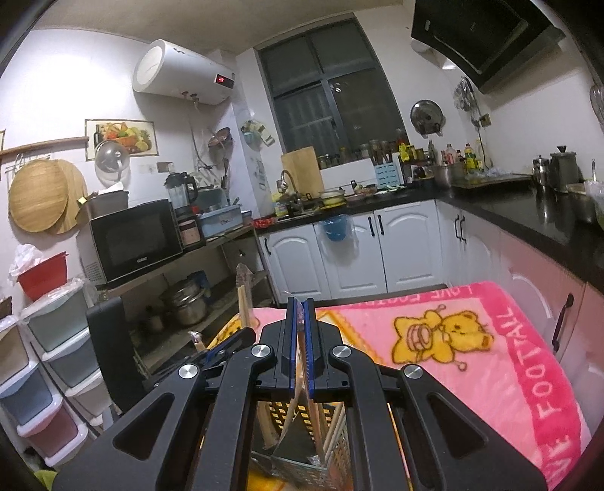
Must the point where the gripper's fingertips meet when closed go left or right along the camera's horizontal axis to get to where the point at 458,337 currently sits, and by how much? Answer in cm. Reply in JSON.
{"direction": "right", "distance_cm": 30.9}

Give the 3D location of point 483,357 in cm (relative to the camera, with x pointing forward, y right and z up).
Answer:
(27.5, 32.2, -19.0)

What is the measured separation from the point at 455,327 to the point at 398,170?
163.9 cm

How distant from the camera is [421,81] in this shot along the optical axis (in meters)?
1.41

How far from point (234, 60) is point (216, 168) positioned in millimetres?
1352

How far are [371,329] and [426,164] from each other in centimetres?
159.9

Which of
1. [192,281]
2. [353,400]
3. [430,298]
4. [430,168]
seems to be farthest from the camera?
[430,168]

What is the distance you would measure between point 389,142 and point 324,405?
78.53 inches

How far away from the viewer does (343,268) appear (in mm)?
1576

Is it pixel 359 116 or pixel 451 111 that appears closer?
pixel 451 111

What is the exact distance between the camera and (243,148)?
6.077ft

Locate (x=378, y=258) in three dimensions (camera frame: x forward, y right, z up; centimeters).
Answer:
(146.9, 51.9, -6.7)

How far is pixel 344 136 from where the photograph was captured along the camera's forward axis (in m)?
1.91

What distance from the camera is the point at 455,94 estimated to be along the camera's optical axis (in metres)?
1.23

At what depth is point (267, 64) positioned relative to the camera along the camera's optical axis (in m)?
1.92

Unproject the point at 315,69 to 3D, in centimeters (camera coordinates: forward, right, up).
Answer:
(180.0, 15.3, 177.4)

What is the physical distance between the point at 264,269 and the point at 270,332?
1662 millimetres

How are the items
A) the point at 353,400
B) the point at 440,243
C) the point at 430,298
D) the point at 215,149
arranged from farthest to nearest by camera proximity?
the point at 215,149 → the point at 440,243 → the point at 430,298 → the point at 353,400

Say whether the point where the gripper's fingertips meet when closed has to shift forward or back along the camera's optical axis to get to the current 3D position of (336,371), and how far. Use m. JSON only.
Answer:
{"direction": "back", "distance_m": 0.059}

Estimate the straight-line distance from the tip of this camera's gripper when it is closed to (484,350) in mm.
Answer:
394

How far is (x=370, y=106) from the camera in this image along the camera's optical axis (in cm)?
173.7

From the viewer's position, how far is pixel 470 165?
1222mm

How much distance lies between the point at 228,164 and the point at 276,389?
2.09 meters

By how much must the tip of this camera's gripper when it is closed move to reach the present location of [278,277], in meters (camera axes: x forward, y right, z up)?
(1.630, -0.160, -0.187)

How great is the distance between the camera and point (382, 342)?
0.43 metres

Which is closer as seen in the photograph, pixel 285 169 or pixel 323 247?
pixel 323 247

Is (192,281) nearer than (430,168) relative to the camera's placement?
Yes
